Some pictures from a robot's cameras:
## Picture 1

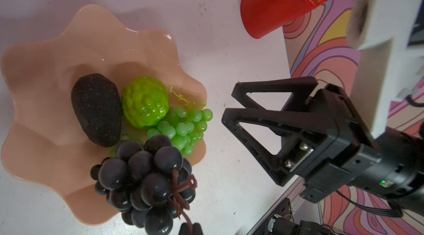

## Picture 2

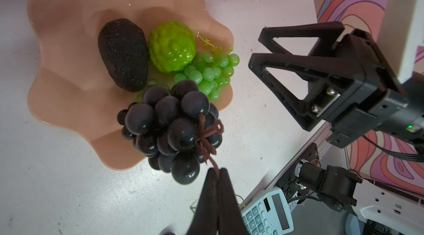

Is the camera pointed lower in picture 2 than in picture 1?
yes

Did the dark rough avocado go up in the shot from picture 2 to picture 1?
no

